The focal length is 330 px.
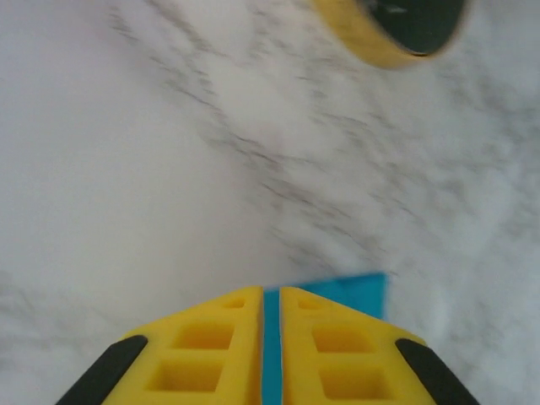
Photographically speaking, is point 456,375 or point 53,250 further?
point 456,375

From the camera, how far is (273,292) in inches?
5.91

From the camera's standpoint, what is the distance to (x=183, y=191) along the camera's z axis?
0.407ft

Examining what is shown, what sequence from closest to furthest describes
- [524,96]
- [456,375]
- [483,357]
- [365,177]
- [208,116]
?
[208,116] < [365,177] < [456,375] < [483,357] < [524,96]

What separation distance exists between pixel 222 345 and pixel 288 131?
10.5cm

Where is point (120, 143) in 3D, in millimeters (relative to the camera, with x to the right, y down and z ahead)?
(-50, -19, 110)

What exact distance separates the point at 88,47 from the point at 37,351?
0.095m

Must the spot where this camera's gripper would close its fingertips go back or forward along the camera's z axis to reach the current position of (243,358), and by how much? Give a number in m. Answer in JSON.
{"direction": "back", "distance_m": 0.038}

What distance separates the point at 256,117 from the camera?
14.1 cm

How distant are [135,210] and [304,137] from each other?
8.4cm

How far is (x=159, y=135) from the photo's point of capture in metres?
0.117

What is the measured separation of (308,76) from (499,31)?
0.246 metres

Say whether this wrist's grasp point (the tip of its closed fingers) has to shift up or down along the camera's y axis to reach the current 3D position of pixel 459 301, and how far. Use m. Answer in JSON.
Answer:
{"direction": "down", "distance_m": 0.054}

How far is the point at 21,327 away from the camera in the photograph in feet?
0.316

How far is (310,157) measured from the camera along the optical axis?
0.531ft

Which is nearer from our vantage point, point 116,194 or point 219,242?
point 116,194

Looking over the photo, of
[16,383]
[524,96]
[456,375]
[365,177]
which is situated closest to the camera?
[16,383]

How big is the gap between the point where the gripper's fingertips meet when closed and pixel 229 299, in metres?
0.019

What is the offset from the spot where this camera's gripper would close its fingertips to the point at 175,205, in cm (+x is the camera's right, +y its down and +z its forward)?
(-3.5, -2.8, 2.7)

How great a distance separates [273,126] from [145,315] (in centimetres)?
9.2

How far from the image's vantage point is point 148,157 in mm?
116

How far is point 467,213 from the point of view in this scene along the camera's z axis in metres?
0.272

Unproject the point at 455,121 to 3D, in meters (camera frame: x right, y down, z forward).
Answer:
(0.142, -0.061, 0.250)

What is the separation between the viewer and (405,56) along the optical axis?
175 millimetres

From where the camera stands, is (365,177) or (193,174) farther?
(365,177)

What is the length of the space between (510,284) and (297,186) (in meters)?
0.324

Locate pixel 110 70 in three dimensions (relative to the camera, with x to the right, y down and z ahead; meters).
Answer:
(-0.052, -0.042, 0.107)
